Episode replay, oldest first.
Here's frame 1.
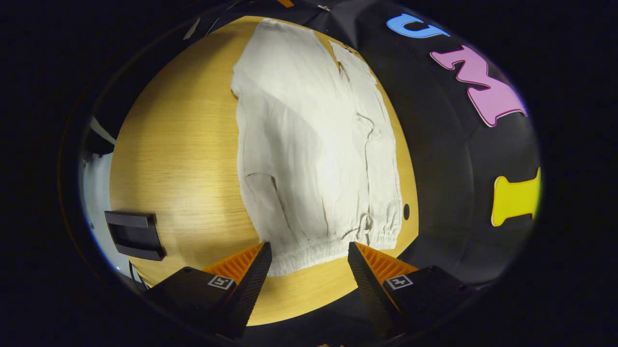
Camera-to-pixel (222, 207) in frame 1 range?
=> 5.4 inches
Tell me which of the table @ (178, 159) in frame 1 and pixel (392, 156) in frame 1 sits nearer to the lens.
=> the table @ (178, 159) in frame 1
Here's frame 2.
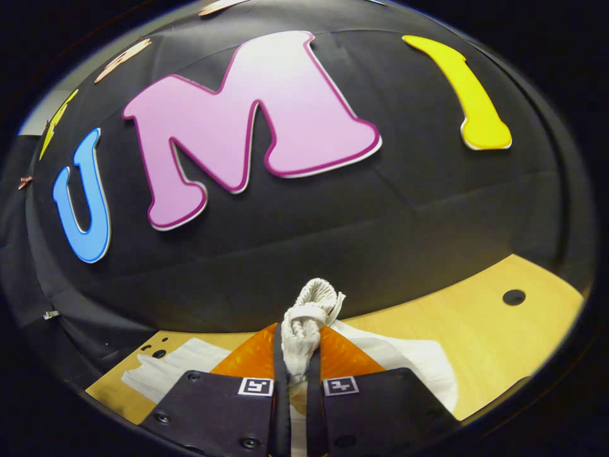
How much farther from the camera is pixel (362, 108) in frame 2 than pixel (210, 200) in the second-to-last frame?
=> 5.2 inches
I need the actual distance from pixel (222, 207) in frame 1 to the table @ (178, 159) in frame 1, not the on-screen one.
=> 3.0 inches
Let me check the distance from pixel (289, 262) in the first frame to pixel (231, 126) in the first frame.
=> 7.7 inches
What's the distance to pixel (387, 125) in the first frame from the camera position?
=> 16.6 inches
